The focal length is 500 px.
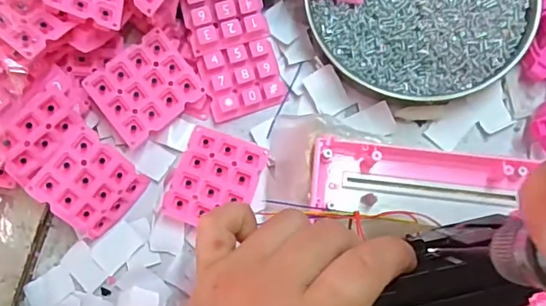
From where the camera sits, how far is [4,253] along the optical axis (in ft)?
0.910

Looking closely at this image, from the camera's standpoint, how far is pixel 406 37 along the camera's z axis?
32.8 cm

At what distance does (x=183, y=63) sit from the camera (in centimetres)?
30.5

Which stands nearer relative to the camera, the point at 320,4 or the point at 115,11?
the point at 115,11

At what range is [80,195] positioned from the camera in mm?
279

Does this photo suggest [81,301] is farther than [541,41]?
No

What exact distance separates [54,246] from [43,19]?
13.5 centimetres

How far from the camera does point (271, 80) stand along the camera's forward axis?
1.057ft

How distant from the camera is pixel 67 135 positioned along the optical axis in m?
0.275

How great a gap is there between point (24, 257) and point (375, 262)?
206mm

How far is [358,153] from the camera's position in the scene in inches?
11.21

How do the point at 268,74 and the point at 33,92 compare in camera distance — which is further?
the point at 268,74

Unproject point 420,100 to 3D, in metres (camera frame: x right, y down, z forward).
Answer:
(0.087, -0.031, 0.315)

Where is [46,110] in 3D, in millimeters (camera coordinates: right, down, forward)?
(-126, -24, 265)

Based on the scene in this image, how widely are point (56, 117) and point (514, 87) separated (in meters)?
0.278

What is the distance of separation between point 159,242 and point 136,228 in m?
0.017

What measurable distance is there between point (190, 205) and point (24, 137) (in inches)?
4.00

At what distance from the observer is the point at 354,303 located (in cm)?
19.6

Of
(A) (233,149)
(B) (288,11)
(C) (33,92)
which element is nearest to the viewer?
(C) (33,92)

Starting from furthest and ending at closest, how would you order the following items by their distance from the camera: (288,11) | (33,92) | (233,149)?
(288,11) → (233,149) → (33,92)

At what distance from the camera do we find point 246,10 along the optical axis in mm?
309

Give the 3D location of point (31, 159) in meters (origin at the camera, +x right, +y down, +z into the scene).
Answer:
(-0.136, 0.004, 0.266)

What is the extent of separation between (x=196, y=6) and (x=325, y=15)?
81mm
